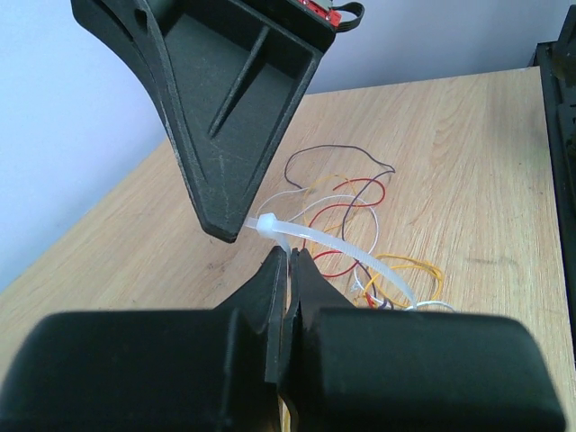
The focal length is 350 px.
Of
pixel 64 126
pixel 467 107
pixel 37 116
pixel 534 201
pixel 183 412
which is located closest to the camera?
pixel 183 412

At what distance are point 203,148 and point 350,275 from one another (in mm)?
264

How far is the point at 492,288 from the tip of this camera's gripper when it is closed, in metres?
0.242

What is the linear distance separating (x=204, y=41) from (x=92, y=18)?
2.17 inches

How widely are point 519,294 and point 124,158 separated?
750mm

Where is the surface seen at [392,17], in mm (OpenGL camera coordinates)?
(190, 362, -634)

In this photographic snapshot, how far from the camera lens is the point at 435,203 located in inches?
15.57

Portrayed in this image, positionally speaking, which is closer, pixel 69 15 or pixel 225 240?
pixel 225 240

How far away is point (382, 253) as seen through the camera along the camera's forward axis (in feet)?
1.207

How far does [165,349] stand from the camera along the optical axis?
0.032 m

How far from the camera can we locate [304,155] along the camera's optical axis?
1.833 feet

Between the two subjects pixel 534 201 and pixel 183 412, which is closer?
pixel 183 412

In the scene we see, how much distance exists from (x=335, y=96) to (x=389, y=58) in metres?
0.132

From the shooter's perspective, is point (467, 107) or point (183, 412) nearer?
point (183, 412)

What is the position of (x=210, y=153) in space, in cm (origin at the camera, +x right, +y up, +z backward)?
(-2.8, 2.3, -12.8)

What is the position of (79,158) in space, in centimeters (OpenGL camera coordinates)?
(-40.6, 11.3, -68.0)

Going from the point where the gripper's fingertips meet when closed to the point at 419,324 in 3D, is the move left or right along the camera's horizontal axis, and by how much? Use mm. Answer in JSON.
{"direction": "right", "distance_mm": 19}

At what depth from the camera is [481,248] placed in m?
0.335

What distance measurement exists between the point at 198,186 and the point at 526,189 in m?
0.377

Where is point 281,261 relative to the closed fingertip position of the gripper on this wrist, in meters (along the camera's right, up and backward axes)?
(0.004, 0.003, 0.028)

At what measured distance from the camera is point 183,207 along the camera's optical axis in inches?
21.94

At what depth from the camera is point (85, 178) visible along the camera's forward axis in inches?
27.26

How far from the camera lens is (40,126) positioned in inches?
24.30

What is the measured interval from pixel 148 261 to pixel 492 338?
499 mm

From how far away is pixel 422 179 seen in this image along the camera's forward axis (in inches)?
17.01

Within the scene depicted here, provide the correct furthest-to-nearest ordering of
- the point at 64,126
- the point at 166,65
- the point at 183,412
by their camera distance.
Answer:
the point at 64,126 → the point at 166,65 → the point at 183,412

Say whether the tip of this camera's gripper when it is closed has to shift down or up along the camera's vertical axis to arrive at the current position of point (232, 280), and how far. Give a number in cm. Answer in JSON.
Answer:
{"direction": "down", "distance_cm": 5.5}
